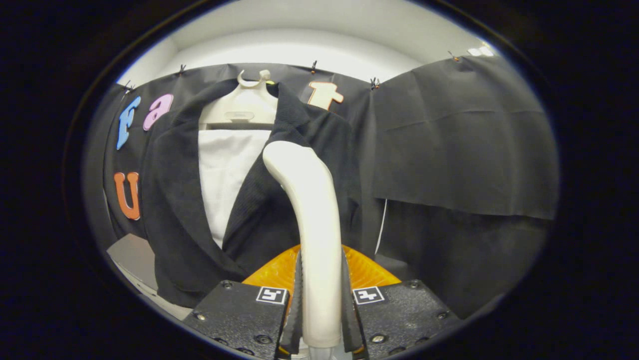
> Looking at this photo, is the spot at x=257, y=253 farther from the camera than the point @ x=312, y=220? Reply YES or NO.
YES.
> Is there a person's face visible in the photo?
No, there isn't.
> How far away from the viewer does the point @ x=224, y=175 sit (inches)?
7.1
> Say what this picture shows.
A gripper holds a curved off-white object in front of a dark jacket on a hanger, with black cloth behind it.
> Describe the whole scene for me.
A dark jacket with a white area inside its open front hangs on a pale hanger against black cloth. Colourful letters are fixed to the cloth around it. In the foreground, a gripper with amber parts holds a curved off-white object.
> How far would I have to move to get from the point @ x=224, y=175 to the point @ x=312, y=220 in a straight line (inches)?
5.7
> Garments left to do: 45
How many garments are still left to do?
There are 45 garments left to do.
